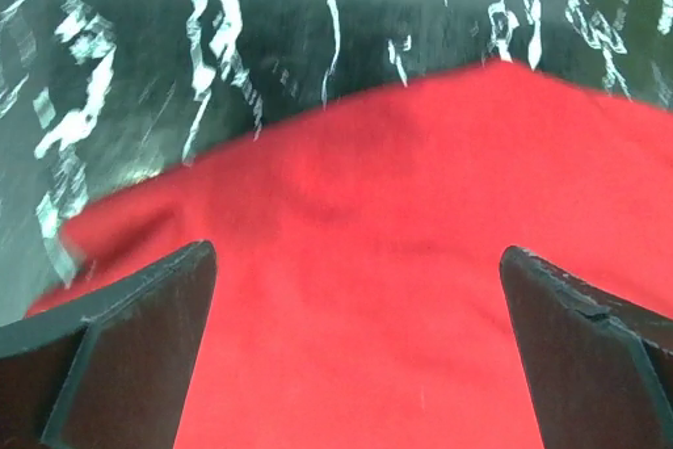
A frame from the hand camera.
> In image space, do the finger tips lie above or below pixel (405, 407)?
Above
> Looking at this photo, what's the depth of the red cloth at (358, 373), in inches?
Around 9.7 inches
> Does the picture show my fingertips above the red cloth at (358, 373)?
Yes
